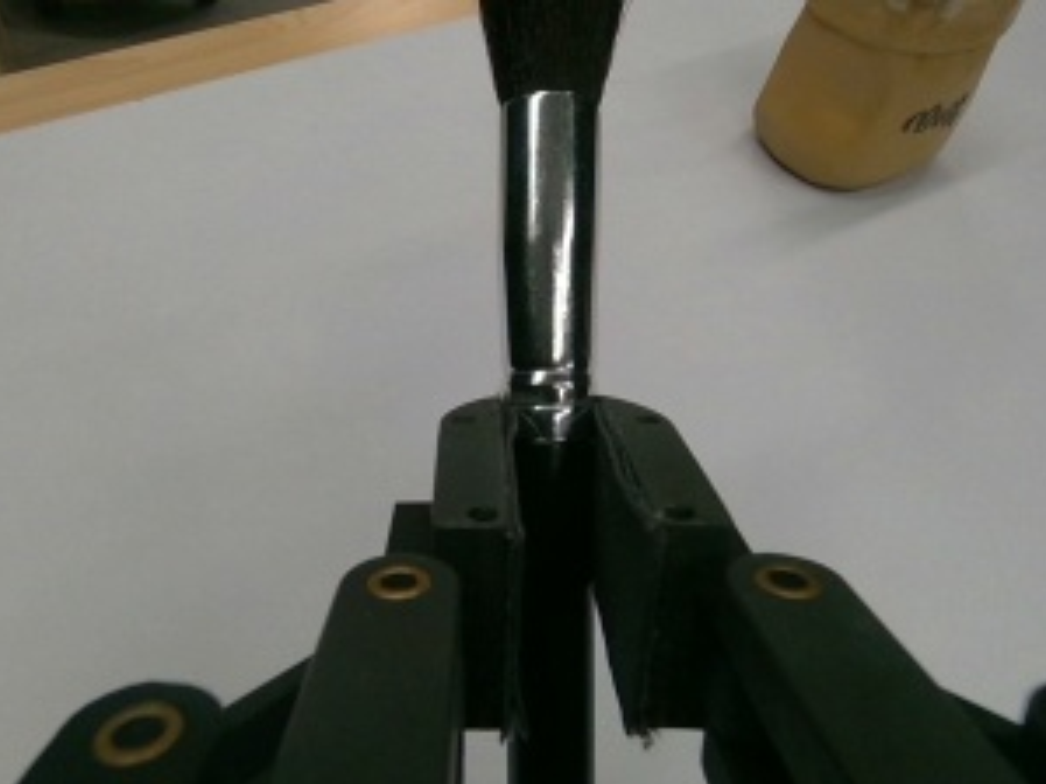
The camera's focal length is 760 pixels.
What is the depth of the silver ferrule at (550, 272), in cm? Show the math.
Physical span: about 4.0 cm
Edges: (550, 92), (550, 439)
Span in pixels = 439 - 92 = 347 px
Distance = focal length * physical span / span in pixels = 760 * 4.0 / 347 = 8.8 cm
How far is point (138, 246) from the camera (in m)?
0.30
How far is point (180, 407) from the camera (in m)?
0.25
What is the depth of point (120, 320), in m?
0.28
